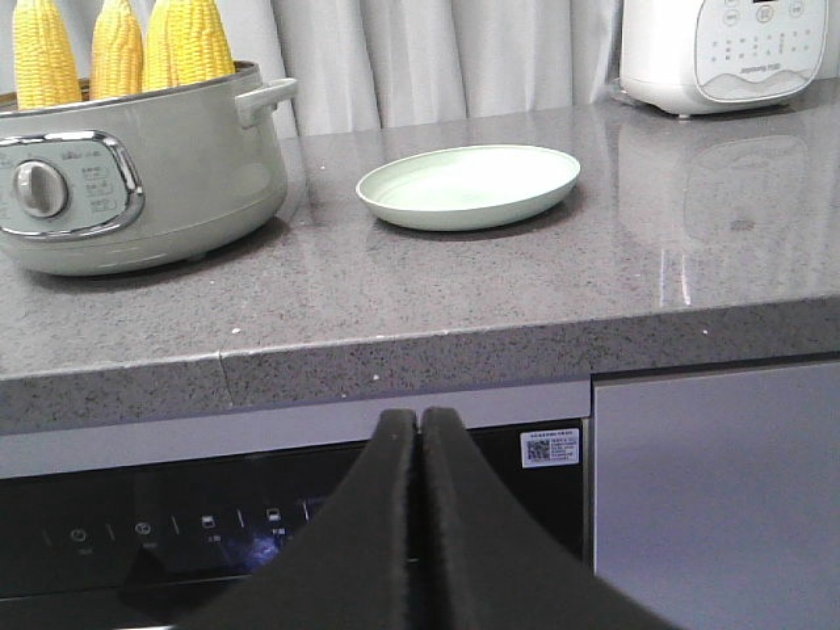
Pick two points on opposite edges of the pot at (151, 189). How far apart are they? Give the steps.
Real span ≈ 12.3 cm
Endpoints: (138, 95), (162, 262)
Span in the image = √((162 − 138)² + (262 − 95)²) = 169 px
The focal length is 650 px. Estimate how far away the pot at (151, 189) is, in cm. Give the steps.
Distance from the camera = focal length × real span ÷ span in the image = 650 × 12.3 ÷ 169 = 47.3 cm
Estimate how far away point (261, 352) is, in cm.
39.0
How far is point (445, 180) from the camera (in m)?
0.64
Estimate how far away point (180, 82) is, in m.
0.57
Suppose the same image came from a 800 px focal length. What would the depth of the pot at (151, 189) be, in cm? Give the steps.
Distance from the camera = focal length × real span ÷ span in the image = 800 × 12.3 ÷ 169 = 58.2 cm
